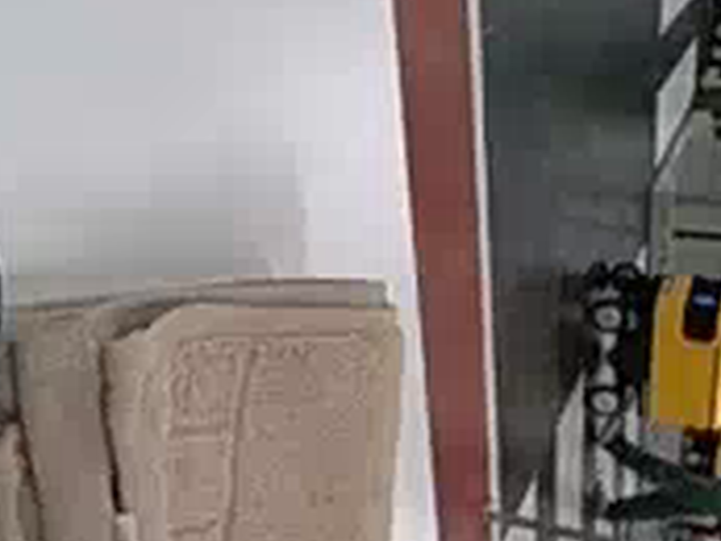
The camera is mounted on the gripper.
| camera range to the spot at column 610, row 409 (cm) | 603 |
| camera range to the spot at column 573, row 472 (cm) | 517 |
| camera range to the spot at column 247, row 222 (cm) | 35 |
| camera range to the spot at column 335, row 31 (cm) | 39 |
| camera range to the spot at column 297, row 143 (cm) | 37 |
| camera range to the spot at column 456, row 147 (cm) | 291 |
